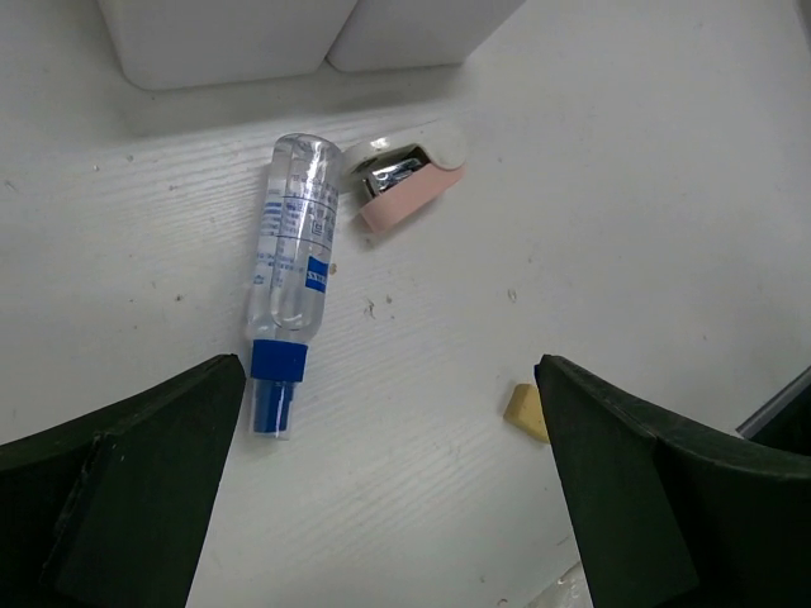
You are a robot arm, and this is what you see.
The off-center distance of the yellow eraser from the gripper centerline is 69 millimeters right.
The off-center distance of the pink stapler from the gripper centerline is 4 millimeters right.
Along the tool axis, the yellow eraser sits beyond the tool tip by 44 millimeters.
Along the tool axis, the pink stapler sits beyond the tool tip by 127 millimeters.
